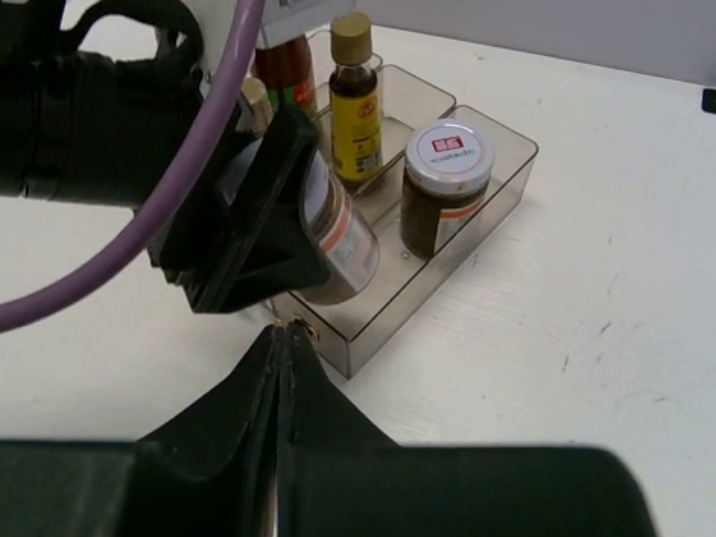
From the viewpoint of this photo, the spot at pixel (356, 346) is 0.40 m away.
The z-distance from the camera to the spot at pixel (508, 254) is 0.49 m.
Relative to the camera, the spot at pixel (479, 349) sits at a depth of 0.44 m.
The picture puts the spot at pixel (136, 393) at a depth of 0.43 m.
